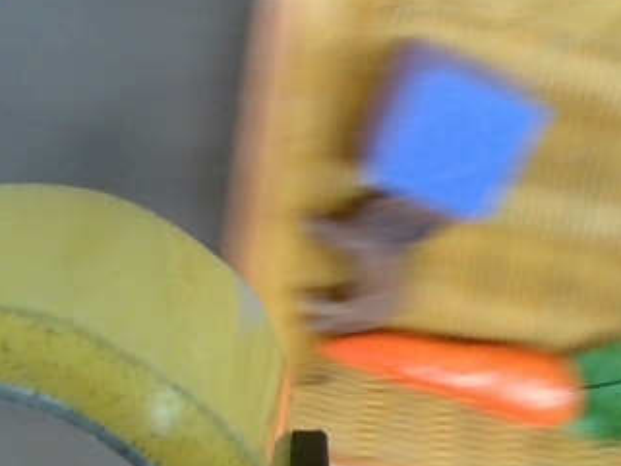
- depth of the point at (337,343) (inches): 17.1
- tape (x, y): (2,310)
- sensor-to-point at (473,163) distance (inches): 13.6
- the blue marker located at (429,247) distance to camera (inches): can't see any blue marker
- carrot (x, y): (457,378)
